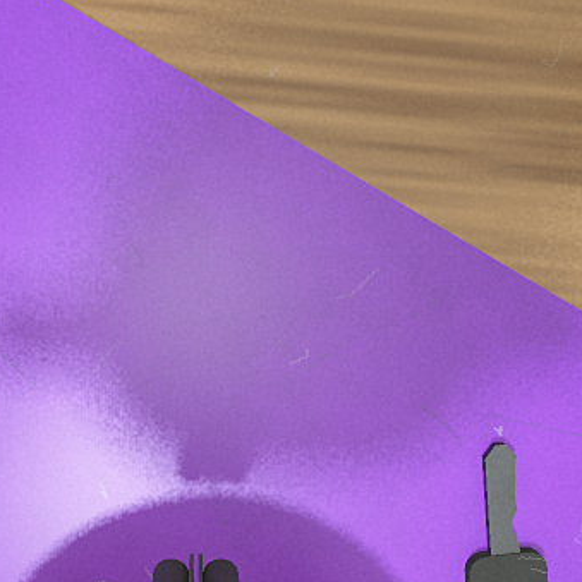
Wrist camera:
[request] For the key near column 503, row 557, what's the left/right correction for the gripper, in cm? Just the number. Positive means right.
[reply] 7.2
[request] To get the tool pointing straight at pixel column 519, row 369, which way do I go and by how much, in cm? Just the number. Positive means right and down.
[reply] 7.4, -3.0
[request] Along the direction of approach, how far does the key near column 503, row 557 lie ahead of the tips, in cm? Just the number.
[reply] 2.4
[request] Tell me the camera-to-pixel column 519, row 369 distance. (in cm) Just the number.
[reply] 17.5
